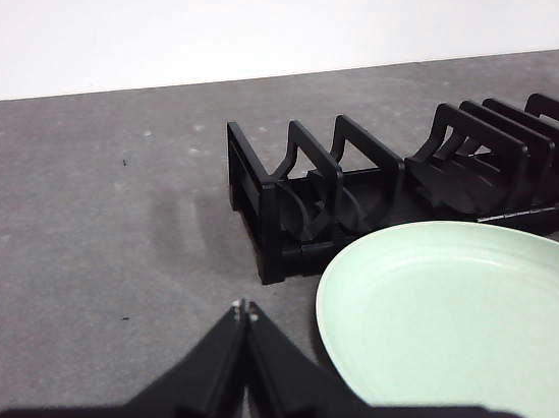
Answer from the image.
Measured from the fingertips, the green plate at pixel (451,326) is 7.8 in away.
